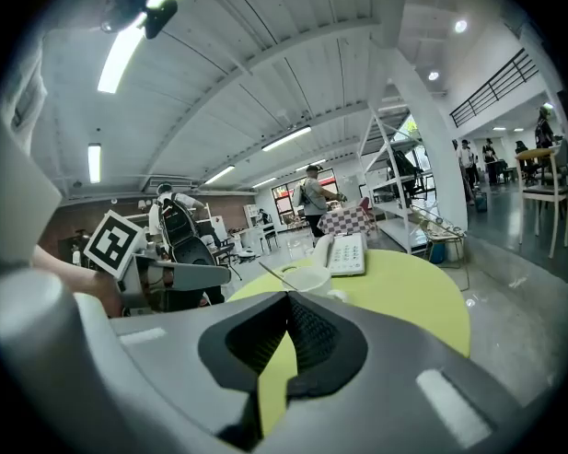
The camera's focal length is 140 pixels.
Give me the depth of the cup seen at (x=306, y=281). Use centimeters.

Looks like 29 cm.

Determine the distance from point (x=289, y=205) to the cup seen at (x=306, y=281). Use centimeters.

I get 401 cm.

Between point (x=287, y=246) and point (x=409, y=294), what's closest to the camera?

That would be point (x=409, y=294).

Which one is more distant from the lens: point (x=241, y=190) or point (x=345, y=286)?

Farther: point (x=241, y=190)

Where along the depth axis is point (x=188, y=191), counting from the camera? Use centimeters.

Its depth is about 381 cm.

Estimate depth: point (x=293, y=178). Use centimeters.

Roughly 414 cm from the viewpoint.

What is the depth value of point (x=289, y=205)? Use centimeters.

The depth is 422 cm.

